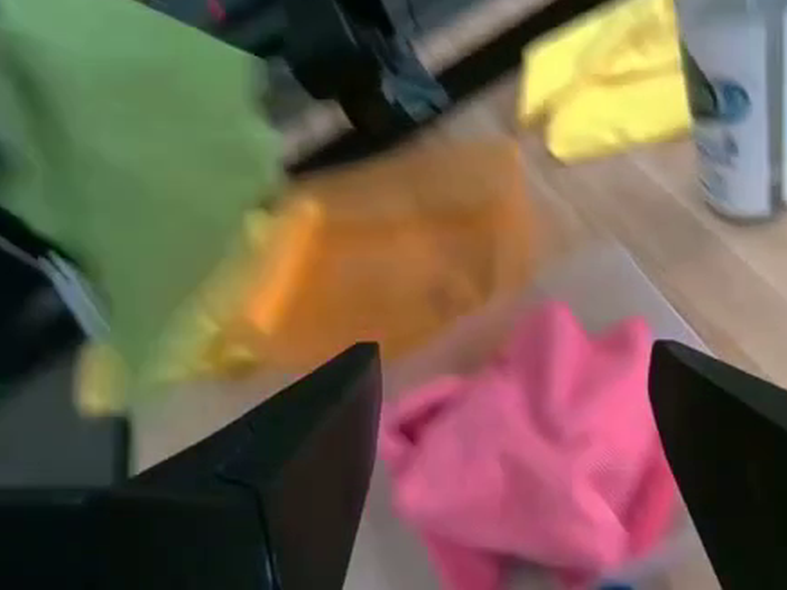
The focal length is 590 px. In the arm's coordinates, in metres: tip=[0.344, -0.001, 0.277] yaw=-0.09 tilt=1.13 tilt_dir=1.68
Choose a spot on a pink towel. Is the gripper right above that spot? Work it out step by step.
Pink towel: pixel (538, 446)
Going straight down, the gripper lands: below the picture
Error right in the picture ≈ -0.054 m
Error up in the picture ≈ 0.076 m
Picture right, in the arm's axes = (cos(yaw), sin(yaw)) = (cos(-0.09), sin(-0.09)) = (0.996, -0.090)
Picture up, in the arm's axes = (-sin(yaw), cos(yaw)) = (0.090, 0.996)
Move = error right × picture right + error up × picture up = -0.054 × (0.996, -0.090) + 0.076 × (0.090, 0.996) = (-0.047, 0.081) m
Goal = tip + move = (0.344, -0.001) + (-0.047, 0.081) = (0.297, 0.080) m
Length of the move = √((-0.047)² + 0.081²) = 0.094 m
Lined up (within 0.02 m)? 0.094 ≥ 0.02, so no
